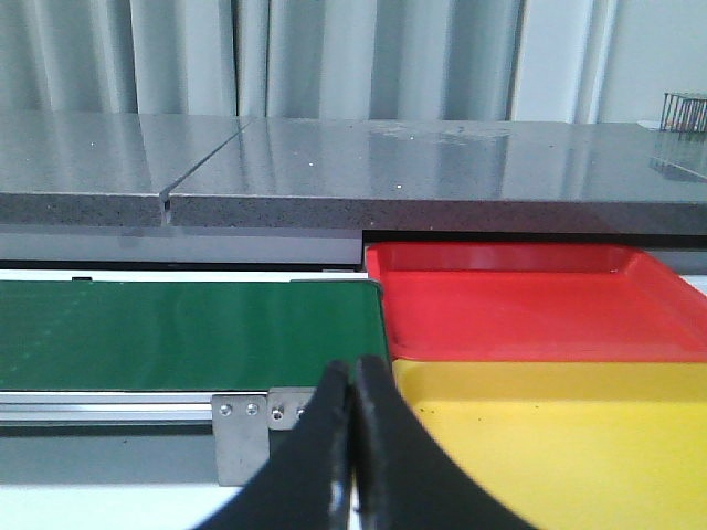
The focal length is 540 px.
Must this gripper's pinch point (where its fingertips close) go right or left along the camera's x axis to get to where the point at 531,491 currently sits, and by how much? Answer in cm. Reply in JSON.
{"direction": "right", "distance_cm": 11.0}

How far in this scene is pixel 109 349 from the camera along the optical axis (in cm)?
36.3

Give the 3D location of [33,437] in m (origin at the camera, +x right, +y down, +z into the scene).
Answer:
(-0.219, 0.129, 0.380)

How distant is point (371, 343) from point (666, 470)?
0.680 ft

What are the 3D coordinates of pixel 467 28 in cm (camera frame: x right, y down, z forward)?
(24.9, -47.4, 116.0)

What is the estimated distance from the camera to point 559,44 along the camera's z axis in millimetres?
1134

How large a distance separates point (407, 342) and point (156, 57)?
965mm

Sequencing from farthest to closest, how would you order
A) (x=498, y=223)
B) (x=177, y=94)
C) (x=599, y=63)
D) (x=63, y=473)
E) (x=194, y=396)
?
(x=177, y=94), (x=599, y=63), (x=498, y=223), (x=63, y=473), (x=194, y=396)

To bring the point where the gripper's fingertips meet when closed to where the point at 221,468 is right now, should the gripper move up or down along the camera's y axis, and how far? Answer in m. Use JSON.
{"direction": "down", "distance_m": 0.103}

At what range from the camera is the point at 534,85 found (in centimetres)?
117.0

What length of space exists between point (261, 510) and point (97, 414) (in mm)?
299

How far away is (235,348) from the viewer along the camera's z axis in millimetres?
367

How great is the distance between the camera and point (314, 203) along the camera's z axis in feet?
1.996

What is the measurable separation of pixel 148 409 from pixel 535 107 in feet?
3.565

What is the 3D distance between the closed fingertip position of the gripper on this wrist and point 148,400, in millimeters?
244

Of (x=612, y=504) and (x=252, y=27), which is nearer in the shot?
(x=612, y=504)

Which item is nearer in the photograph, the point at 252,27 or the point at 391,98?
the point at 252,27

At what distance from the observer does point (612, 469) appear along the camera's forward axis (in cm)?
35.7

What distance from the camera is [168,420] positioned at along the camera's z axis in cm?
32.8

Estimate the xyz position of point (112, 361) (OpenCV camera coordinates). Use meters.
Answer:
(-0.152, 0.070, 0.349)

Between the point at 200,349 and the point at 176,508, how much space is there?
9.6cm

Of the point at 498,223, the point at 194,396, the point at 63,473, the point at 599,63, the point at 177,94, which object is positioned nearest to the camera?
the point at 194,396

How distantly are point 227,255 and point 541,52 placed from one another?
2.785ft

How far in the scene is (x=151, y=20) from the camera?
114.9 centimetres

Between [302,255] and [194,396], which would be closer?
[194,396]

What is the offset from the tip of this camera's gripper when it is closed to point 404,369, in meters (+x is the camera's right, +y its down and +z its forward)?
(0.039, 0.058, 0.299)

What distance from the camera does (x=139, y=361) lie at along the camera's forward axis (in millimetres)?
350
